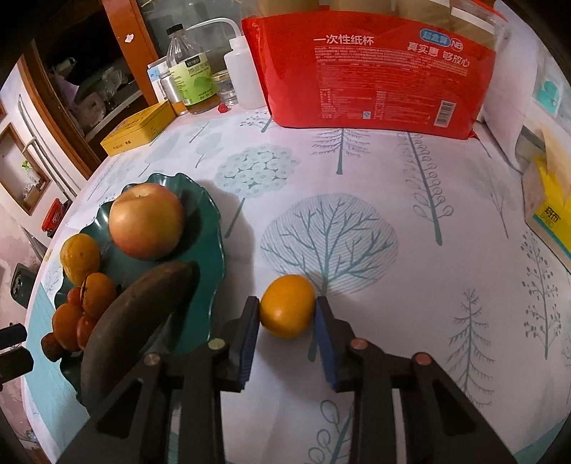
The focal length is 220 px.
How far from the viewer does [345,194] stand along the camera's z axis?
0.580 ft

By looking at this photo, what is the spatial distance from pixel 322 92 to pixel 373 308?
21.1cm

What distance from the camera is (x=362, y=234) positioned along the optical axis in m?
0.155

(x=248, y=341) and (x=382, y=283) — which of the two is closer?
(x=248, y=341)

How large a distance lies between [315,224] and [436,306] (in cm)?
10.9

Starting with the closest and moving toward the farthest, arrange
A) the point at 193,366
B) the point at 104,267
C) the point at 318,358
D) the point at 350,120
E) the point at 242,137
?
the point at 193,366
the point at 318,358
the point at 104,267
the point at 350,120
the point at 242,137

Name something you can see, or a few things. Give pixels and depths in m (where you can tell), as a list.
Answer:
- plate (211, 243): 0.148 m
- yellow tissue box (551, 211)
- small orange (287, 306): 0.109 m

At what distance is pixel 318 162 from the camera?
0.204 metres

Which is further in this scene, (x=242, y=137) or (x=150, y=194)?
(x=242, y=137)

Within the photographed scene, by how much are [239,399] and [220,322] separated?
55 millimetres

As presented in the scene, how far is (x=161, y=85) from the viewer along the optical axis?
1.001 feet

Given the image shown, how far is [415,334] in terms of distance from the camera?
0.112 meters

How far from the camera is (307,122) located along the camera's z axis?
230 mm

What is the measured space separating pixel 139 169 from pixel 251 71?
233mm

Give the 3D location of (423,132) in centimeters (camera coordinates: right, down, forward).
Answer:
(17.3, -14.3, 20.8)

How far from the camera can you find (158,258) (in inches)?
6.05

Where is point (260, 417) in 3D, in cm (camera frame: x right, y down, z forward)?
(-1.6, 10.5, 10.2)

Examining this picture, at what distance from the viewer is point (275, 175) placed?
0.663ft
